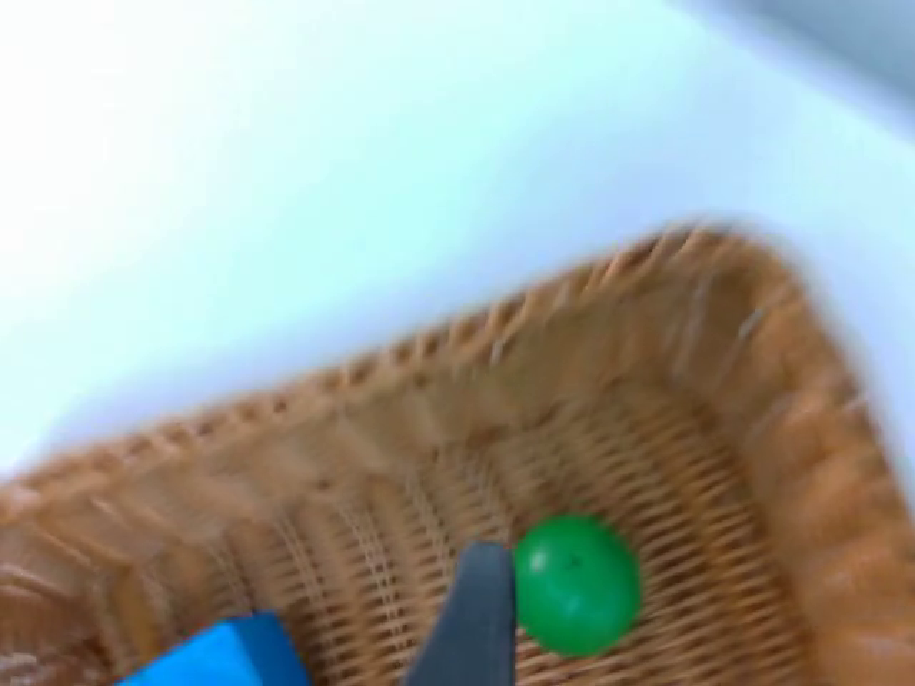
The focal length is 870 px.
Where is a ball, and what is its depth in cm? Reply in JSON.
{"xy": [575, 583], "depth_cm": 27.3}
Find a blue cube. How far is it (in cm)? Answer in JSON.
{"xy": [216, 659], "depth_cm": 25.9}
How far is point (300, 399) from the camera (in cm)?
26.9
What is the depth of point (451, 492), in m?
0.311
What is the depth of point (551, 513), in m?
0.309
